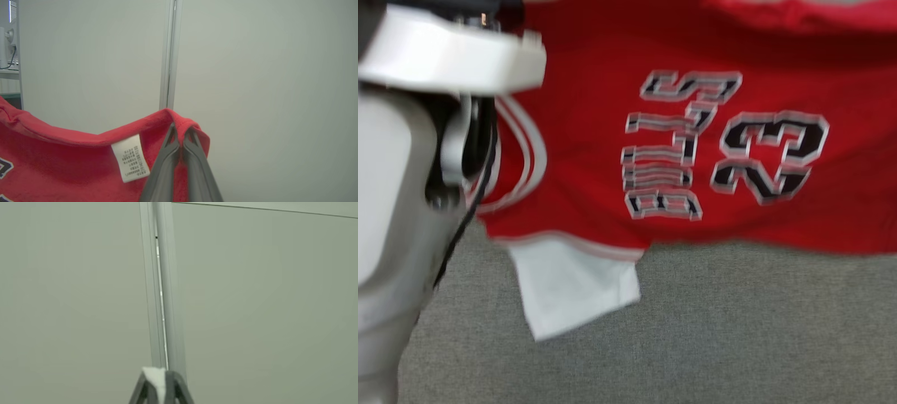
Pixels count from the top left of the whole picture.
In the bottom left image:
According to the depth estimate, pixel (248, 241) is 0.797m from the camera.
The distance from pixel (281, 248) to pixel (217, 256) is 0.192m.
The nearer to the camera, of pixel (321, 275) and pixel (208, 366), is pixel (208, 366).
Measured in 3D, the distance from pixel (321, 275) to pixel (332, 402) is 0.342m.
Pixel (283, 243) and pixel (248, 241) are 0.107m apart.
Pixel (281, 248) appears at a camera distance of 0.825m.
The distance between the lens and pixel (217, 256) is 0.754m.
